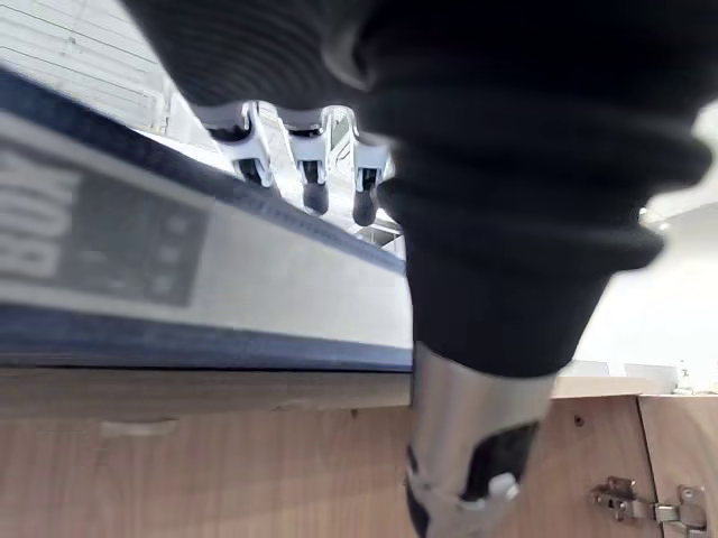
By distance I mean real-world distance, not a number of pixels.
Question: Compute the norm of the vector from the spot at pixel column 144, row 18 to the spot at pixel column 182, row 296. Round it.
Answer: 6 cm

Question: What's the distance from my viewpoint to the spot at pixel column 466, row 186? Round it.
Answer: 6 cm

Question: Is the gap between the camera and the spot at pixel column 484, row 478 smaller than 3 cm? Yes or no?
Answer: No

Question: Please tell me the depth of the spot at pixel column 444, row 428 as seen from the camera. Round it.
Answer: 7 cm

Question: So how far away from us is the spot at pixel column 67, row 184 in this picture? Round it.
Answer: 7 cm

